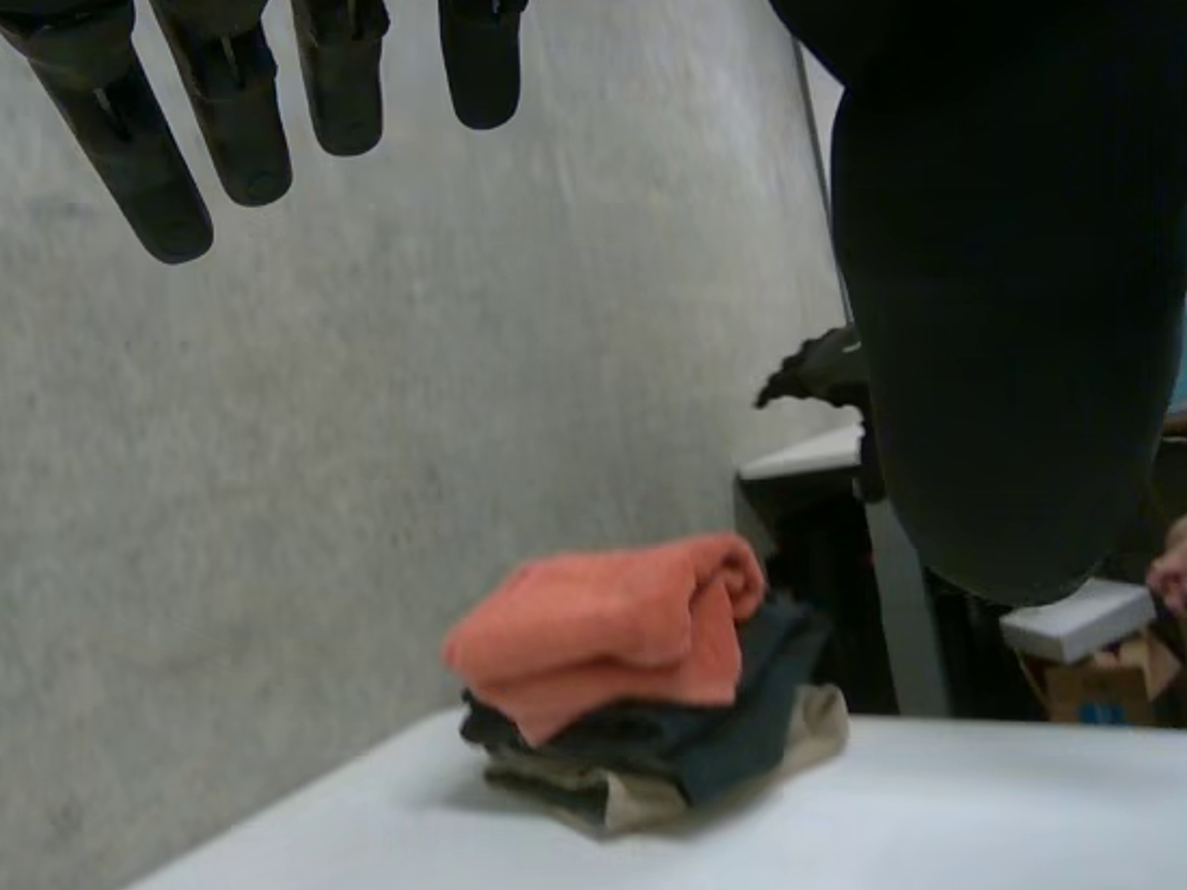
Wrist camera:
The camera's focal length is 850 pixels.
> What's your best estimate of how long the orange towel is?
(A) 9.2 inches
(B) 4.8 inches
A
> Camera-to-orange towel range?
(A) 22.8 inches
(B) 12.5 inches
A
